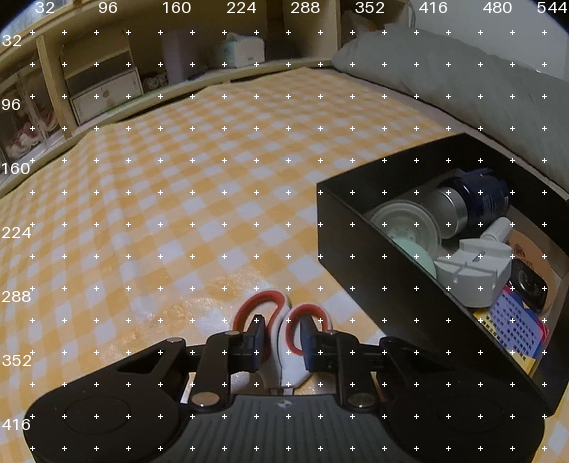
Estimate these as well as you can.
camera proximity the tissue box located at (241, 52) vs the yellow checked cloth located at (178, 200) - The yellow checked cloth
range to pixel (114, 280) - 19 cm
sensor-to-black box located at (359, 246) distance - 14 cm
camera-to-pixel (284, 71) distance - 54 cm
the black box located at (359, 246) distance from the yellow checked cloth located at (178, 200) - 19 cm
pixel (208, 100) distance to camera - 40 cm
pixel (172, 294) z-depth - 18 cm
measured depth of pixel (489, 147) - 18 cm
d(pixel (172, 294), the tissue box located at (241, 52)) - 62 cm
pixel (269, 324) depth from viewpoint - 15 cm
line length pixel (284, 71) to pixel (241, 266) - 59 cm
